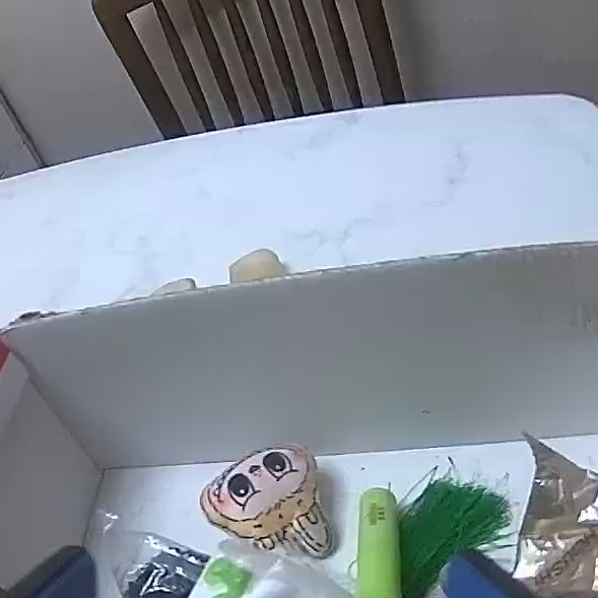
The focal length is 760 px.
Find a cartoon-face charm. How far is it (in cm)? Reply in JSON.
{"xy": [266, 501], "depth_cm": 31.5}
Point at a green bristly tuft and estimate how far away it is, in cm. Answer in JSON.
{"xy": [454, 521], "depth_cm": 31.0}
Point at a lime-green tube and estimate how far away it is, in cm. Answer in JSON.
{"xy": [378, 551], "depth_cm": 28.4}
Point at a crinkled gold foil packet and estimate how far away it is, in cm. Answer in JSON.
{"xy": [586, 536], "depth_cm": 21.5}
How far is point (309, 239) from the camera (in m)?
0.475
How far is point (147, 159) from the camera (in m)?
0.614
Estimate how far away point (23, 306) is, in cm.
53.5
